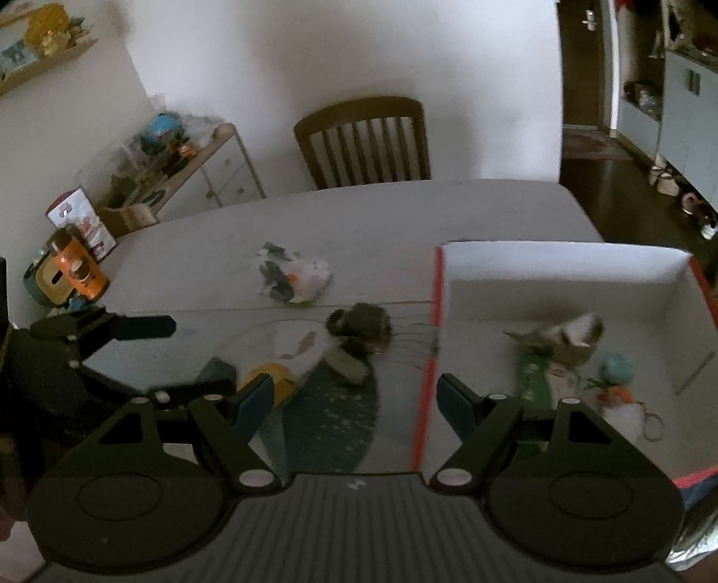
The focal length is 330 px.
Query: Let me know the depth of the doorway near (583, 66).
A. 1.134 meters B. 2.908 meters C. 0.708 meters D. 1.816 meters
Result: D
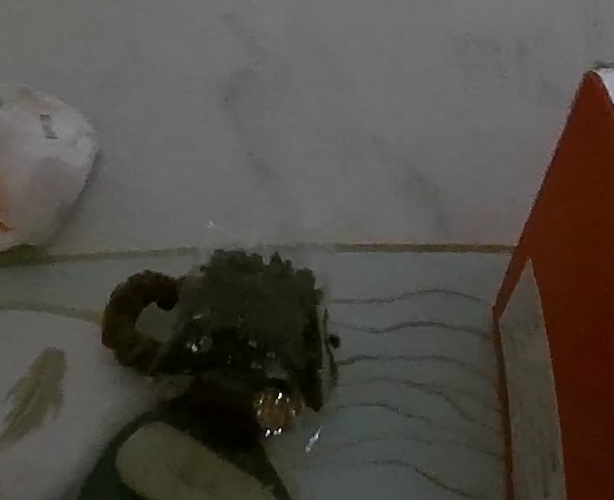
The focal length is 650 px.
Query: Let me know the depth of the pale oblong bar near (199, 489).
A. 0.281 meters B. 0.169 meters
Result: B
